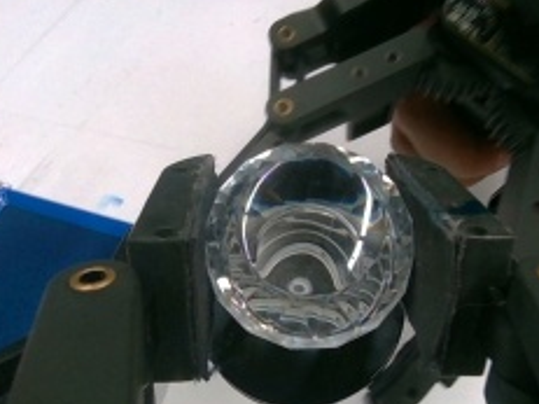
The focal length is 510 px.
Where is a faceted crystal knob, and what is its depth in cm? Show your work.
Location: (309, 241)
Edges: (309, 145), (309, 346)
Size in the image = 346 - 145 = 201 px
True size ≈ 3.5 cm
Depth = focal length * true size / size in the image = 510 * 3.5 / 201 = 8.9 cm
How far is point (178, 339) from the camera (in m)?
0.083
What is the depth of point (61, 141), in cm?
29.9
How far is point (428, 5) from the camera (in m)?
0.149
